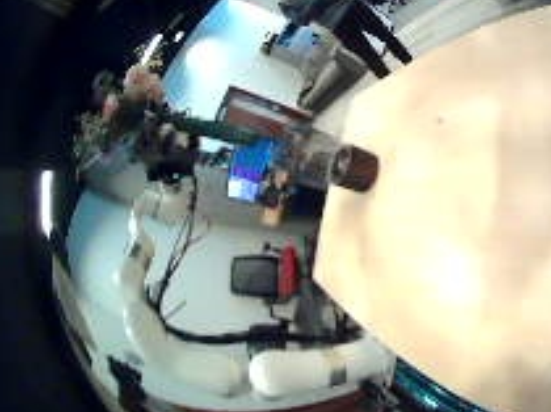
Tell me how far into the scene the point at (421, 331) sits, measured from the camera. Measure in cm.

24.3

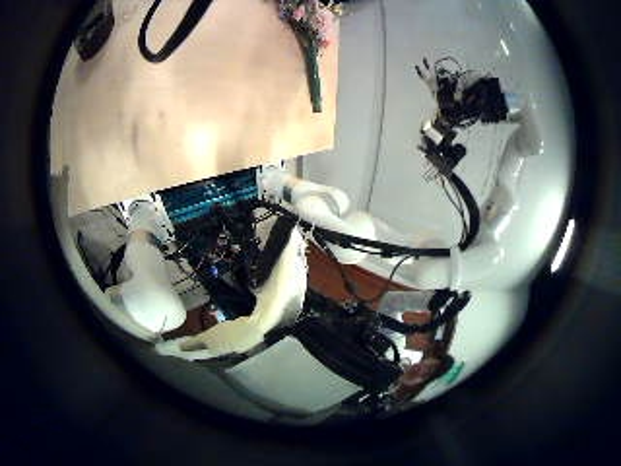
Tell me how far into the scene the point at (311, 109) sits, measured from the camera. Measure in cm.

61.4

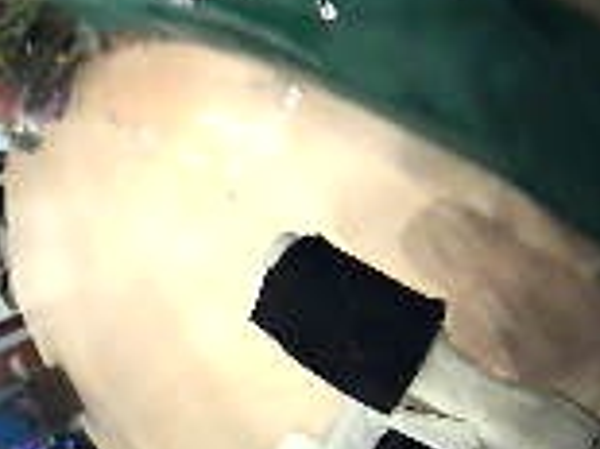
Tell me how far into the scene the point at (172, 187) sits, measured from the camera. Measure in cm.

13.6

